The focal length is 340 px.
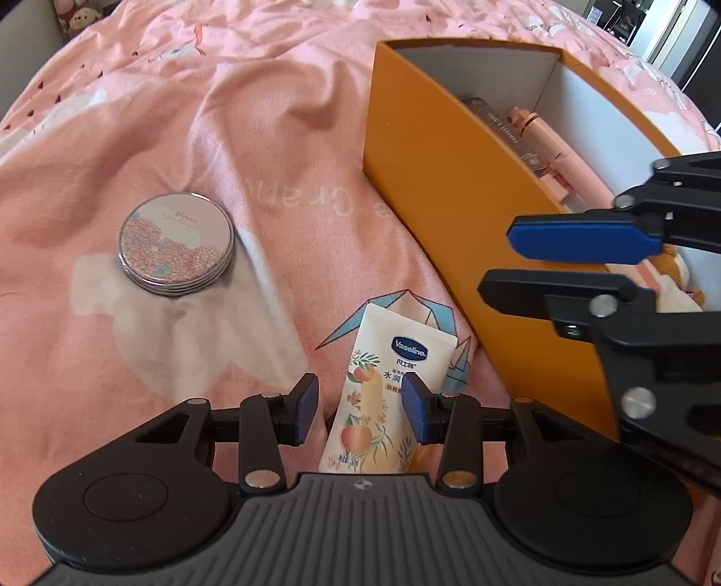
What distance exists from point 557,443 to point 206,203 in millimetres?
217

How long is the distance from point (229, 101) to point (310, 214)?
11.6 centimetres

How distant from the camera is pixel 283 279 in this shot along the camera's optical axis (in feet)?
0.648

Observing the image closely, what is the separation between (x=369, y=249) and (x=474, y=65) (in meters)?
0.174

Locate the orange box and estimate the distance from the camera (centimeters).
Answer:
[433,149], 17.0 centimeters

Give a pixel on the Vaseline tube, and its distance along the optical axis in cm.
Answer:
[385, 397], 17.2 cm

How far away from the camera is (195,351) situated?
0.155 m

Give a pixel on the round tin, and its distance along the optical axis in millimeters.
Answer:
(177,244), 172 millimeters

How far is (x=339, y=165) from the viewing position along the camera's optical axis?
24.1 cm

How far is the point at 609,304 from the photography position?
0.228 feet

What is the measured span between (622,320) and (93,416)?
185 mm

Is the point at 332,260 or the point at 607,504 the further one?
the point at 332,260

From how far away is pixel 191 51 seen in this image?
0.957 feet

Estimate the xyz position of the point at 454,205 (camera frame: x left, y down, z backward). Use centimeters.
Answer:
(-5.1, -5.4, -17.8)

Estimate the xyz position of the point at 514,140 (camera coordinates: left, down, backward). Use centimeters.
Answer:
(-11.8, -12.6, -22.2)

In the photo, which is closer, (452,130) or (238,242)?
(452,130)

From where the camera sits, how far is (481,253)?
0.174 meters

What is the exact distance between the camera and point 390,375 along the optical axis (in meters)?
0.179

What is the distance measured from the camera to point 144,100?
0.188 m

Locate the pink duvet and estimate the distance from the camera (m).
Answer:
(135, 135), 0.185 m

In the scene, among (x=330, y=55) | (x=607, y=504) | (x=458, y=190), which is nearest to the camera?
(x=607, y=504)
